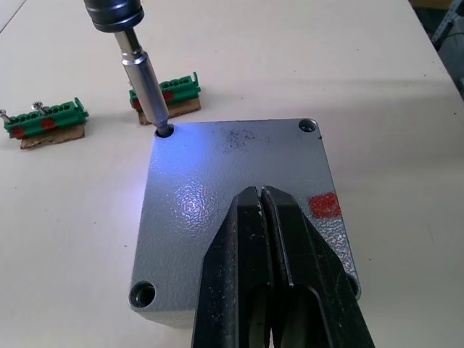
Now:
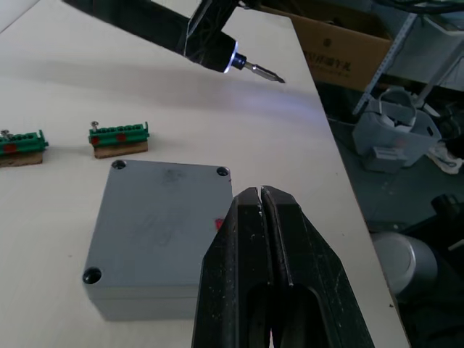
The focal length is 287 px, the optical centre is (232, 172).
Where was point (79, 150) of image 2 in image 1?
[122, 117]
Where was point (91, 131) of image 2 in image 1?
[132, 92]
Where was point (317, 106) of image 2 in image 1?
[413, 25]
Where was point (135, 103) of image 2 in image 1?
[179, 53]
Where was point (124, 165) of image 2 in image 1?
[171, 131]
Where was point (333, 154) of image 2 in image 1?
[446, 87]
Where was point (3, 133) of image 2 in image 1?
[36, 106]
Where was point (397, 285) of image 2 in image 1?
out of view
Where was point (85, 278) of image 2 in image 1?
[135, 299]
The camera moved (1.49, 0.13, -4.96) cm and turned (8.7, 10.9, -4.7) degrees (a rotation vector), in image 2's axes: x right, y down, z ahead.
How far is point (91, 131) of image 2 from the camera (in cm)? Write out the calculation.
Same point in image 1: (132, 92)
Lens distortion: small
Corrected for the turn = (132, 92) rotated by (-8.7, -10.9, 4.7) degrees = (76, 122)
Parallax in x = 76 − 91 = -15 px
Pixels from centre = 76 − 232 = -156 px
Depth = (focal length × move right − pixels from centre × move ahead) / parallax = (287 × 1.49 − (-156) × (-4.96)) / (-15) = (427.63 − 773.76) / (-15) = -346.13 / (-15) = 23.1 cm
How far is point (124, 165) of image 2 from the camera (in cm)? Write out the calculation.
Same point in image 1: (171, 131)
Lens distortion: small
Corrected for the turn = (171, 131) rotated by (-8.7, -10.9, 4.7) degrees = (114, 166)
Parallax in x = 114 − 124 = -10 px
Pixels from centre = 114 − 232 = -118 px
Depth = (focal length × move right − pixels from centre × move ahead) / parallax = (287 × 1.49 − (-118) × (-4.96)) / (-10) = (427.63 − 585.28) / (-10) = -157.65 / (-10) = 15.8 cm
